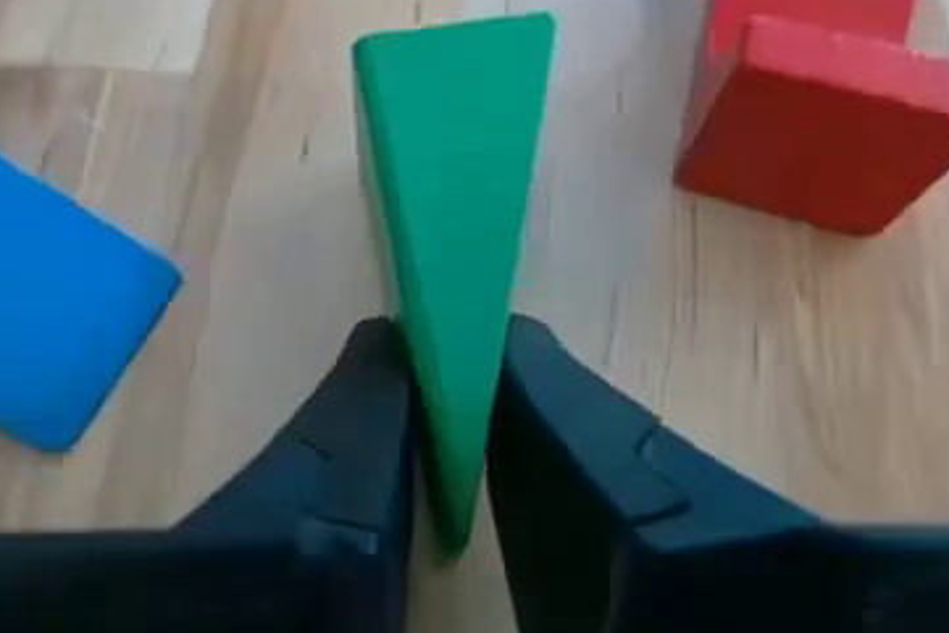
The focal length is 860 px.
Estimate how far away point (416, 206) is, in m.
0.092
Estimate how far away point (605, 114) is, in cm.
14.1
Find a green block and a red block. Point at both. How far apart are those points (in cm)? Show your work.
Green block: pixel (453, 77), depth: about 9.6 cm
Red block: pixel (834, 119), depth: about 11.0 cm
Gap in the image plane: about 5.1 cm
Depth gap = 11.0 - 9.6 = 1.4 cm
Distance = sqrt(gap in the image plane^2 + depth gap^2) = sqrt(5.1^2 + 1.4^2) = 5.3 cm
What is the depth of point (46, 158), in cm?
13.8
